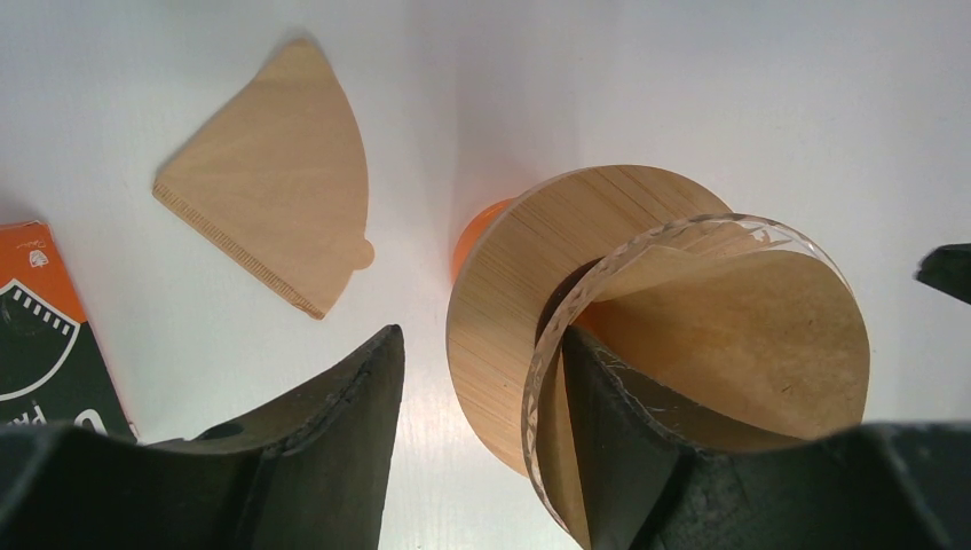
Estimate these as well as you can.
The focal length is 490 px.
Prompt: Is the fingertip distance to the brown coffee filter at (733, 343) shorter than 10 centimetres?
Response: Yes

